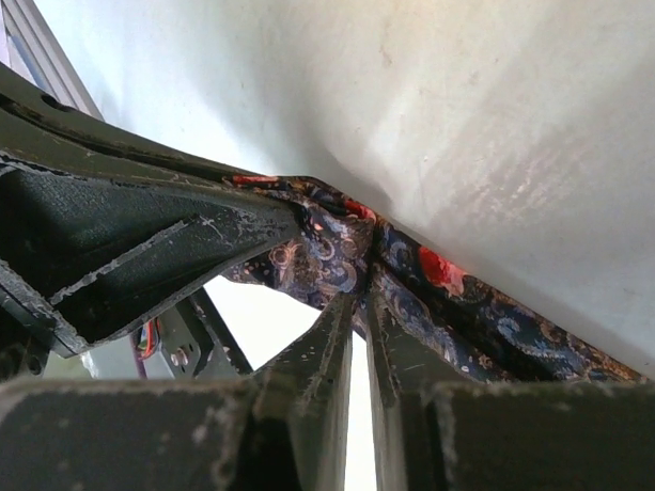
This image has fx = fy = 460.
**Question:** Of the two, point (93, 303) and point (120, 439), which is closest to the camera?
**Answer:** Point (120, 439) is nearer the lens.

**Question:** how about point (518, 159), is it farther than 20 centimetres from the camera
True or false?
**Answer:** False

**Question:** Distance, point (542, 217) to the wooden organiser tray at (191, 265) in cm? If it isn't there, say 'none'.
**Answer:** none

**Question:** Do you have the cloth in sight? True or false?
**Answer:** True

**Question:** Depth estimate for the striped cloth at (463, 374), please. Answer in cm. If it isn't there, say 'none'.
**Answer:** none

